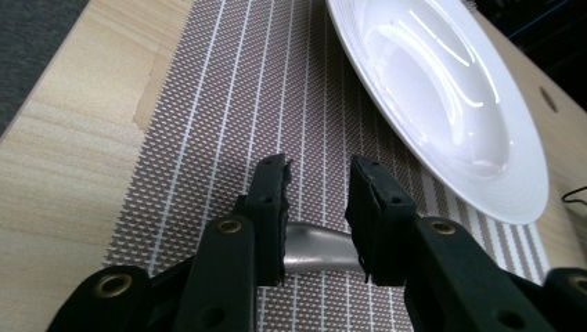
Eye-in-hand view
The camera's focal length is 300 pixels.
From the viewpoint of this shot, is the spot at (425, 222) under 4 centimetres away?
No.
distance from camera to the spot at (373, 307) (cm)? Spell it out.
Thirteen centimetres.
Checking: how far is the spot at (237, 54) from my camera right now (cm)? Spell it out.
Fourteen centimetres.
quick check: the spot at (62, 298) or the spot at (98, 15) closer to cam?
The spot at (62, 298).
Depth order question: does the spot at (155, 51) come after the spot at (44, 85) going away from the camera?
Yes.
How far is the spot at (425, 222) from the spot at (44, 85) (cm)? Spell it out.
Eleven centimetres.
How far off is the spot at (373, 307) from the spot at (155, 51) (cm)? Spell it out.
Fourteen centimetres.
